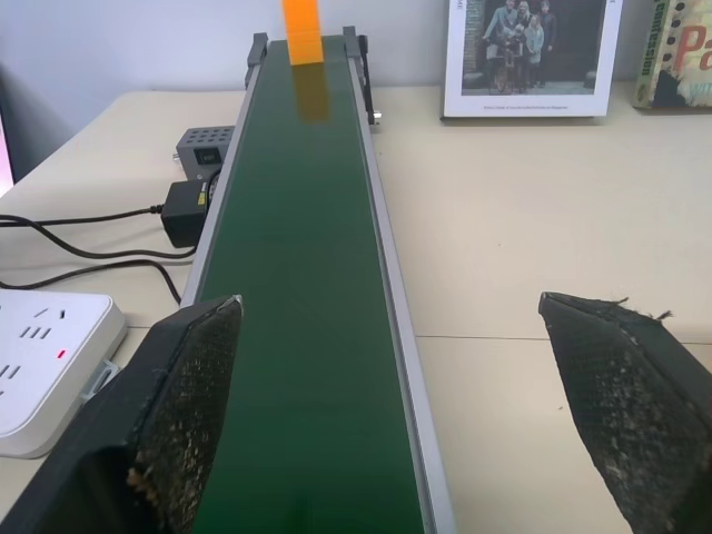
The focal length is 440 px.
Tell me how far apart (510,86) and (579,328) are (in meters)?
0.44

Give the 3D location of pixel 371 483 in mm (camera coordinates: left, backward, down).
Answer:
(-5, -131, 64)

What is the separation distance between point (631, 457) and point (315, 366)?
0.11 metres

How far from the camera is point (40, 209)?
402 mm

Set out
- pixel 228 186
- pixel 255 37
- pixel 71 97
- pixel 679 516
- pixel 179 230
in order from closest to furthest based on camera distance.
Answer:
pixel 679 516 < pixel 228 186 < pixel 179 230 < pixel 255 37 < pixel 71 97

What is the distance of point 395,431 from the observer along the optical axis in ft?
0.47

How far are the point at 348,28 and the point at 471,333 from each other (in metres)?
0.41

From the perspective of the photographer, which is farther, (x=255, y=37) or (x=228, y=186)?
(x=255, y=37)

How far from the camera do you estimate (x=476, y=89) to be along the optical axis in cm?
45.9

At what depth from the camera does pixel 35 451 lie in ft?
0.69

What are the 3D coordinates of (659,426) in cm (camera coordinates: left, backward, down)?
(-4.5, -6.4, 2.3)

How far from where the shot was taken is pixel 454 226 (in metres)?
0.34

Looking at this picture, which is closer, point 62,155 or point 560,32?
point 560,32

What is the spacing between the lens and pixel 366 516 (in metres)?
0.12

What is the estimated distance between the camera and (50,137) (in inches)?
27.07

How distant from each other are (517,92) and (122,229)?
0.41 metres

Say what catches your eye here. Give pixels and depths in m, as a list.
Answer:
- block (302, 33): 0.423 m

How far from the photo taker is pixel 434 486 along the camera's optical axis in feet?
0.42
